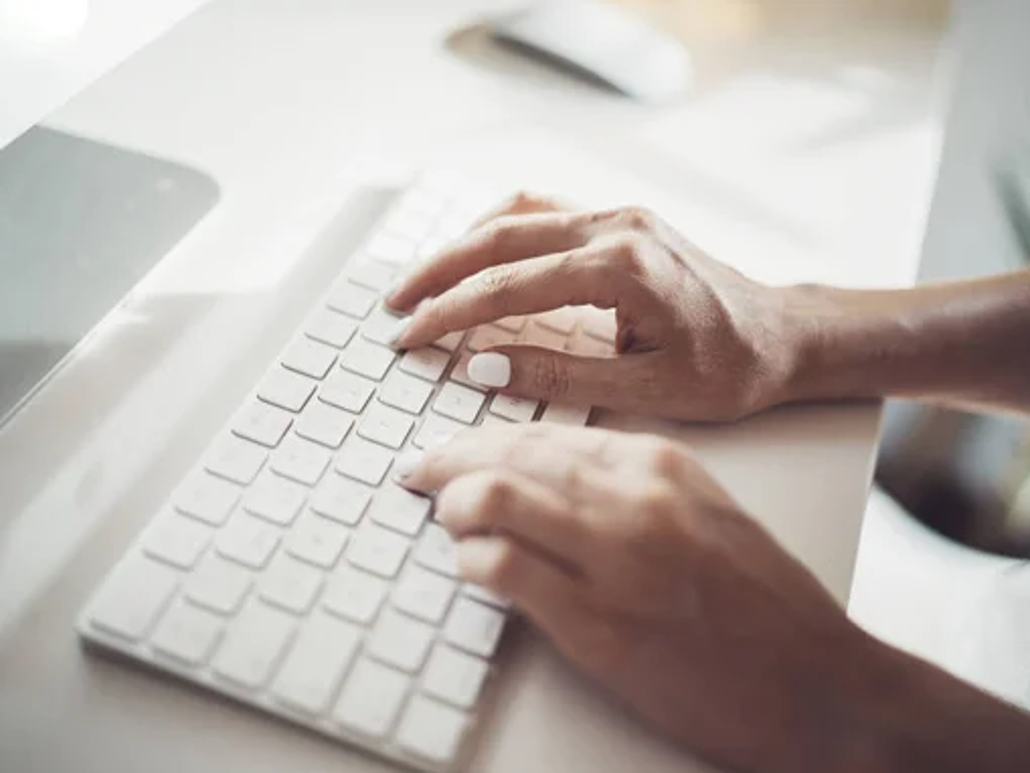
Judging from the image, how far is the keyboard key at (316, 664) from the white computer keyboard at (336, 523)? 0.053 m
How long is the keyboard key at (316, 664) physically? 0.030 m
